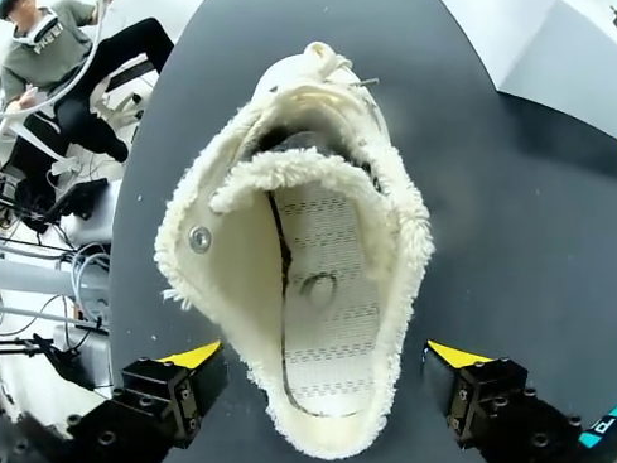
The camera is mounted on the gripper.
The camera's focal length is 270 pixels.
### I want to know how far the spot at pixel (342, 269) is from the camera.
164 mm

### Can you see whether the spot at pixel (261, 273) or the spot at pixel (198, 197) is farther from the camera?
The spot at pixel (261, 273)

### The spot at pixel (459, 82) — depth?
204 mm

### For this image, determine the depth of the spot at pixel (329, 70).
136 mm

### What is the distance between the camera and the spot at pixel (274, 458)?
144 mm

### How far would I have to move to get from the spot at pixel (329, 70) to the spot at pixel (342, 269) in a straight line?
123 mm

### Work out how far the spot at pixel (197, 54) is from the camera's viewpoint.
254 mm

